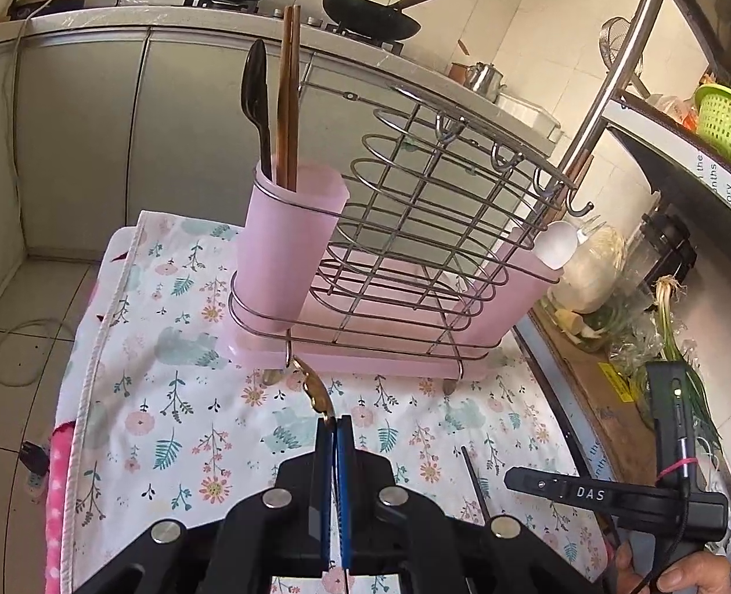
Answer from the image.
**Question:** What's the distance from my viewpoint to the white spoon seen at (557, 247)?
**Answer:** The white spoon seen at (557, 247) has a depth from the camera of 30.4 centimeters.

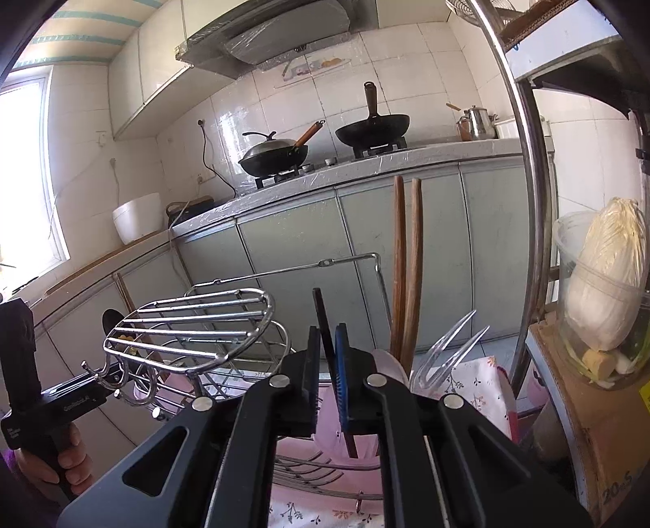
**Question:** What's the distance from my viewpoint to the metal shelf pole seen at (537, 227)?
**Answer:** The metal shelf pole seen at (537, 227) has a depth from the camera of 25.0 centimeters.

